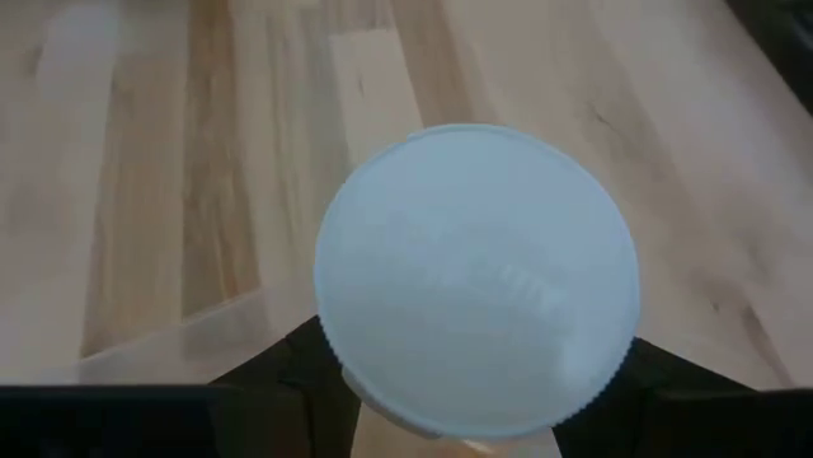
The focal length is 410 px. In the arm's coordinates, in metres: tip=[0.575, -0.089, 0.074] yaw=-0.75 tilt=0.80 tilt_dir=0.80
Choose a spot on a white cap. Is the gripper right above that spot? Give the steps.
White cap: at (475, 271)
Spot straight below the gripper: (447, 300)
Gap right in the picture ≈ 0.000 m
Gap up in the picture ≈ -0.008 m (measured parallel to the ground, though from here the point appears above the landing spot)
Picture right, in the arm's axes = (cos(yaw), sin(yaw)) = (cos(-0.75), sin(-0.75)) = (0.732, -0.682)
Picture up, in the arm's axes = (-sin(yaw), cos(yaw)) = (0.682, 0.732)
Move = gap right · picture right + gap up · picture up = 0.000 · (0.732, -0.682) + (-0.008) · (0.682, 0.732) = (-0.005, -0.006) m
New position = tip + move = (0.575, -0.089) + (-0.005, -0.006) = (0.570, -0.095) m
Length of the move = √((-0.005)² + (-0.006)²) = 0.008 m
Lined up (within 0.02 m)? 0.008 < 0.02, so yes
